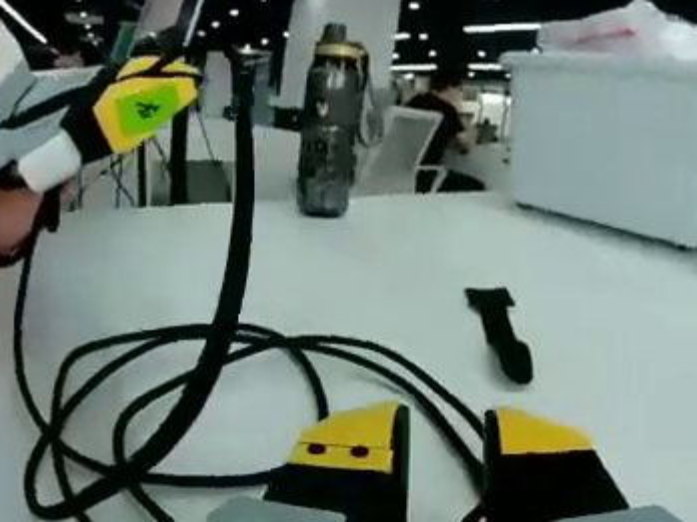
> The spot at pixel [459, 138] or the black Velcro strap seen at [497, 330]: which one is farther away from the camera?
The spot at pixel [459, 138]
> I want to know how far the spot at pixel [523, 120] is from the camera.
65.7cm
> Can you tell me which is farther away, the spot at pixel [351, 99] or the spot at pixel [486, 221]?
The spot at pixel [486, 221]
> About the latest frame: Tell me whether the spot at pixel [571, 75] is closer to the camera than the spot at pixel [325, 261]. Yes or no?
No
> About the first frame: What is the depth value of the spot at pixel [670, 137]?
44.0cm
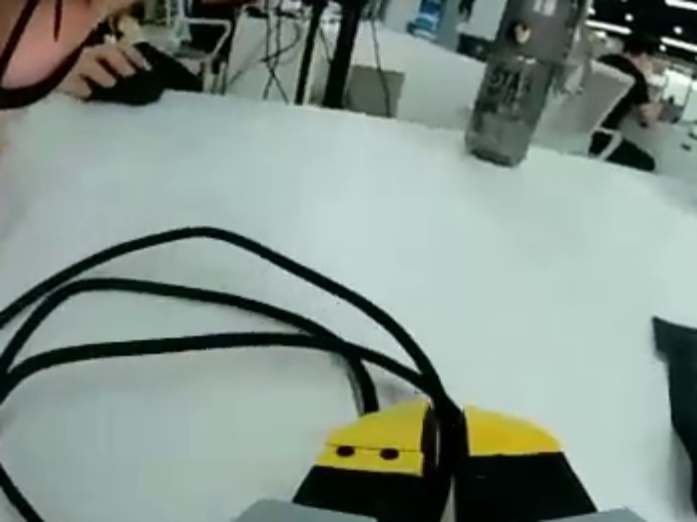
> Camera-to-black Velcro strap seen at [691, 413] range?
13.4cm
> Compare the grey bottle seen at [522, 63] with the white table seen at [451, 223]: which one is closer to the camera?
The white table
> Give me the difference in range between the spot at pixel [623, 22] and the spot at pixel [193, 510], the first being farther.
391.7cm
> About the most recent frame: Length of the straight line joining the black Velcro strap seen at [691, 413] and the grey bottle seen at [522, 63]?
34.8cm
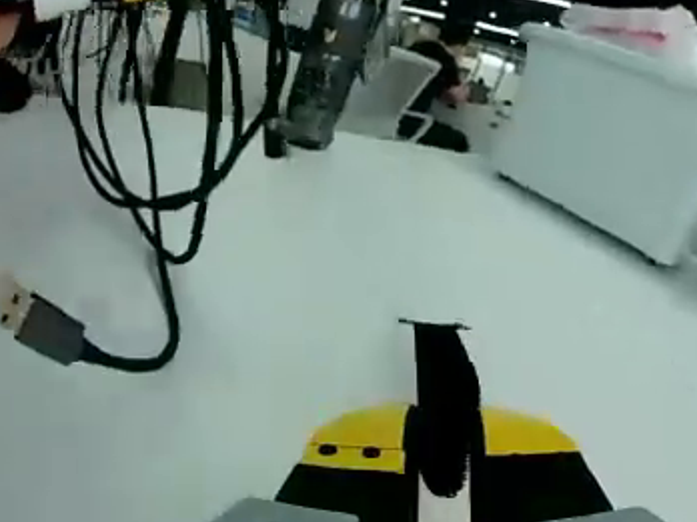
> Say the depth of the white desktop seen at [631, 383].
22.9cm
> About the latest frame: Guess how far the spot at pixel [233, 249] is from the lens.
25.7cm
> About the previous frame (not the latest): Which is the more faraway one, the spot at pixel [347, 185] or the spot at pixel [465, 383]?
The spot at pixel [347, 185]
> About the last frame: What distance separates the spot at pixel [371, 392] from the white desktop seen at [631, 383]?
18.2cm
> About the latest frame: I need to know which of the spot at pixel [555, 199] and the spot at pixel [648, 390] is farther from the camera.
The spot at pixel [555, 199]
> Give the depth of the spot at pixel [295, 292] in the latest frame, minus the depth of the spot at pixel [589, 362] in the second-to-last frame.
6.8cm
